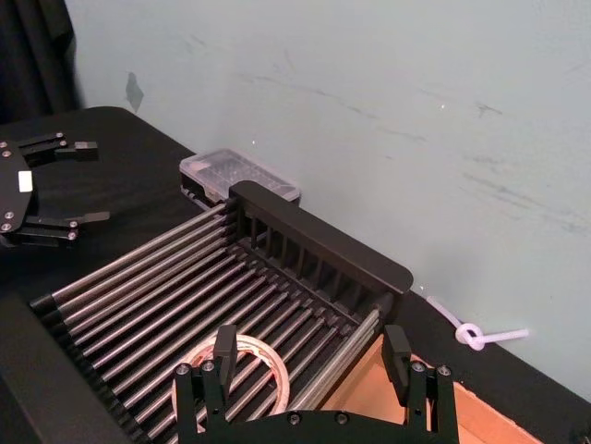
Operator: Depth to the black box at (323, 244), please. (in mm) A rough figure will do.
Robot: 344
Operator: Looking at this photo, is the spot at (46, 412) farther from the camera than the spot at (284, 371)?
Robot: no
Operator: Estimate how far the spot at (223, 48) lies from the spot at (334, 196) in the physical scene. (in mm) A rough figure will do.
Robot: 252
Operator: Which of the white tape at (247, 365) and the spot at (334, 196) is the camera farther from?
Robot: spot at (334, 196)
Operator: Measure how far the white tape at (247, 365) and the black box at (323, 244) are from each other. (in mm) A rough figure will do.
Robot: 128
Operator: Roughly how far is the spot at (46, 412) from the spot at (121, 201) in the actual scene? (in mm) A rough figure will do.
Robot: 352
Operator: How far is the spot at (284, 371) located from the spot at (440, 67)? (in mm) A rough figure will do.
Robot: 290
